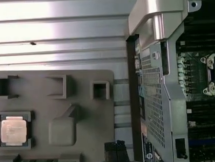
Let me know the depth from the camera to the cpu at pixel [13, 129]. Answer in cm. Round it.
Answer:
34 cm
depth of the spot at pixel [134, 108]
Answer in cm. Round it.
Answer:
36 cm
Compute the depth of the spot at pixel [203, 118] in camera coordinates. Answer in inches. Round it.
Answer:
14 in
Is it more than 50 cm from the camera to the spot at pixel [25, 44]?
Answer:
no
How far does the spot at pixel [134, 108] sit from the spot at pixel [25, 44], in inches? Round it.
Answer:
9 in
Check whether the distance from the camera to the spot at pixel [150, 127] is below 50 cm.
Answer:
yes
